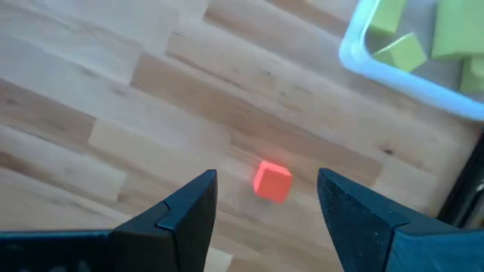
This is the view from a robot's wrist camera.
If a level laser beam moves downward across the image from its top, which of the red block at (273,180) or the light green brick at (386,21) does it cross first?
the light green brick

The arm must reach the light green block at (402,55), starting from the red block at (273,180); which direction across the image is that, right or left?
right

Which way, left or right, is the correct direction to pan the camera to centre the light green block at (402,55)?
right

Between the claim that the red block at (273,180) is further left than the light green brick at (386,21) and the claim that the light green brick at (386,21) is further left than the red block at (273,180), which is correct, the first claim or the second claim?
the first claim

